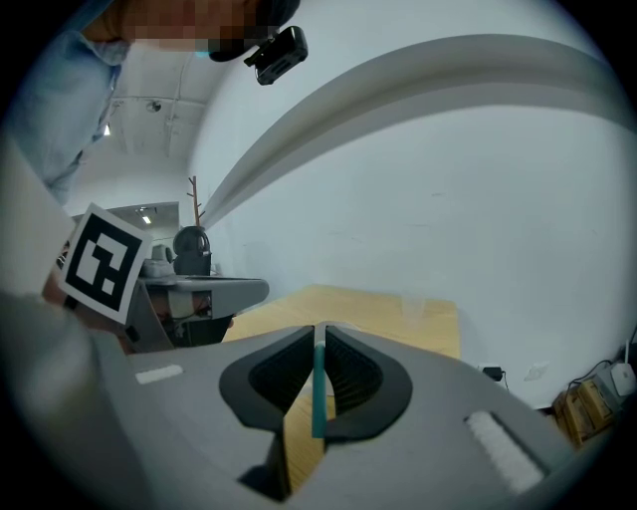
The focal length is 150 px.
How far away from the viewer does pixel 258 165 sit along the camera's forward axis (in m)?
0.81

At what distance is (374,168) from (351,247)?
0.29m

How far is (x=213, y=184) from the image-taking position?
1051mm

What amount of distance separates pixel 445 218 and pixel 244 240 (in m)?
1.24

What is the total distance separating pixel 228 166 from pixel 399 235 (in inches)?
41.16

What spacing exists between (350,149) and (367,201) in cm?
20.5

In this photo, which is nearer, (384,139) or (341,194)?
(384,139)

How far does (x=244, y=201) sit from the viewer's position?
1028 mm

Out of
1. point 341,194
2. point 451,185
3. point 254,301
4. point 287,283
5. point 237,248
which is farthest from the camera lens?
point 237,248

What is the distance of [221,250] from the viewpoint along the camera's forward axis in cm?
160.0

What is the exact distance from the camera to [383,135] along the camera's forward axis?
15.63 inches

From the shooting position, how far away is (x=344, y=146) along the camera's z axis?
48.9 centimetres

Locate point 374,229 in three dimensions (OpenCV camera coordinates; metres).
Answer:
(0.187, -0.078, 0.492)

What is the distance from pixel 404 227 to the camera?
0.43 meters

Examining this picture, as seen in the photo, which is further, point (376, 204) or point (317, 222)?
point (317, 222)

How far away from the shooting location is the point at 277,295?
957 mm

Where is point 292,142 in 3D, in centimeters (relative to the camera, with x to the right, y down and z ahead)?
(-13.5, -53.5, 63.4)
